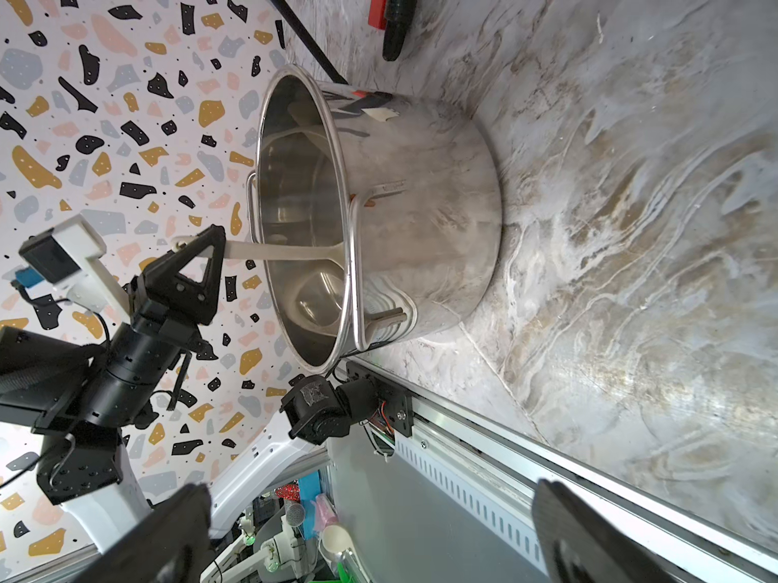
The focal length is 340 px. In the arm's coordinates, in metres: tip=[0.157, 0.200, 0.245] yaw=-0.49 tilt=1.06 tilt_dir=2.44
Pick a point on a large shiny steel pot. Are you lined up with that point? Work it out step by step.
Large shiny steel pot: at (373, 175)
Going straight down, the gripper lands at: (715, 340)
Error right in the picture ≈ -0.159 m
Error up in the picture ≈ 0.090 m
Picture right, in the arm's axes = (cos(yaw), sin(yaw)) = (cos(-0.49), sin(-0.49)) = (0.882, -0.471)
Picture up, in the arm's axes = (-sin(yaw), cos(yaw)) = (0.471, 0.882)
Move = error right × picture right + error up × picture up = -0.159 × (0.882, -0.471) + 0.090 × (0.471, 0.882) = (-0.098, 0.154) m
Target = tip + move = (0.157, 0.200) + (-0.098, 0.154) = (0.059, 0.354) m
Length of the move = √((-0.098)² + 0.154²) = 0.183 m
Lined up (within 0.02 m)? 0.183 ≥ 0.02, so no
